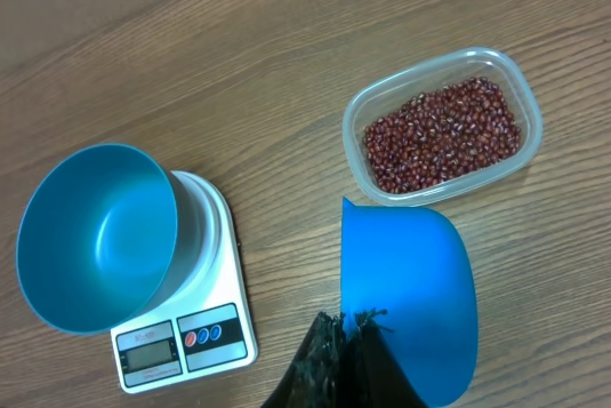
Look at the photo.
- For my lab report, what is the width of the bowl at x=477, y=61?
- Around 16.0 centimeters, I'd say.
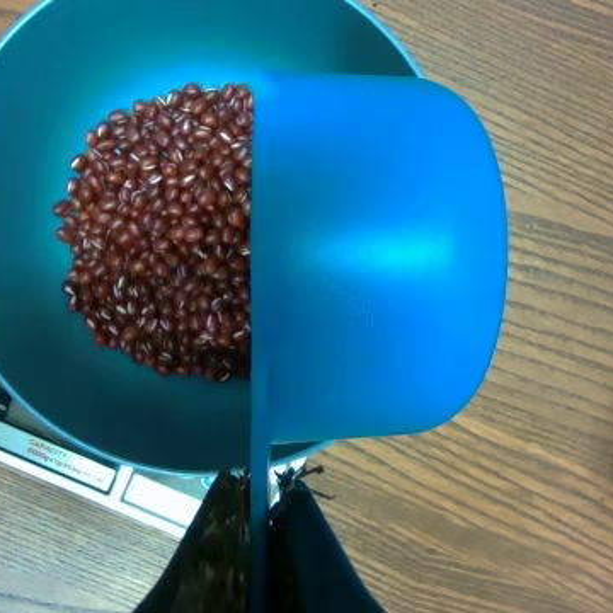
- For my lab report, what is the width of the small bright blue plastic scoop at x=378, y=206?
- Around 4.4 centimeters, I'd say.
